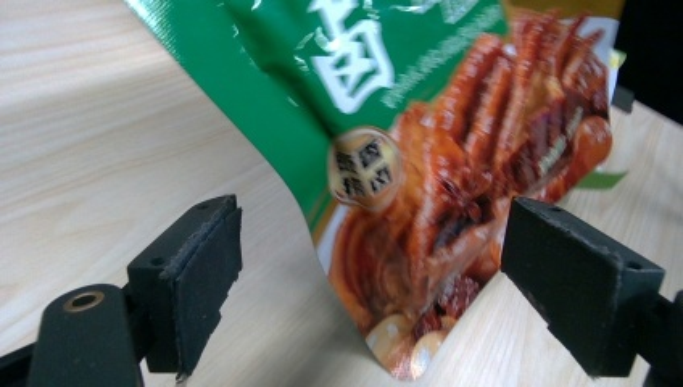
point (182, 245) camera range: 0.070 metres
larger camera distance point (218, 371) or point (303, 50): Point (218, 371)
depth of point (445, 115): 0.105 metres
